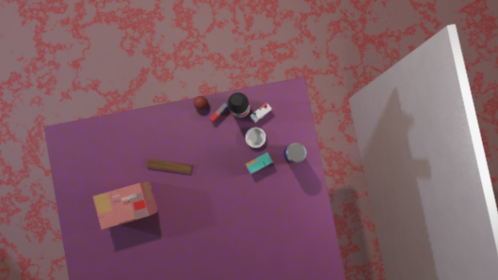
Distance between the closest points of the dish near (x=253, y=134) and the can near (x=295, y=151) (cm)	6.3
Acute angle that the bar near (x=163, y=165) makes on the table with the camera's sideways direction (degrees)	8
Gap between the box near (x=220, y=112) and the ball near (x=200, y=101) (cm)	3.1
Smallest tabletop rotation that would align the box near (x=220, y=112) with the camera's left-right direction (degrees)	46
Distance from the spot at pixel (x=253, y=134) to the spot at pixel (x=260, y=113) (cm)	7.1
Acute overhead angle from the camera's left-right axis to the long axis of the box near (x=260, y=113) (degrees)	37
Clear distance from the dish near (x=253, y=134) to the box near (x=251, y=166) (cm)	2.6
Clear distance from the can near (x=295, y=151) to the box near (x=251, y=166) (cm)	3.8
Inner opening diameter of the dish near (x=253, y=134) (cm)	5.4
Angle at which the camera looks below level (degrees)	86
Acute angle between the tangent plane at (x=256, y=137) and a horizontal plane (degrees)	1
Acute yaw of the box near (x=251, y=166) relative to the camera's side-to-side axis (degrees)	28
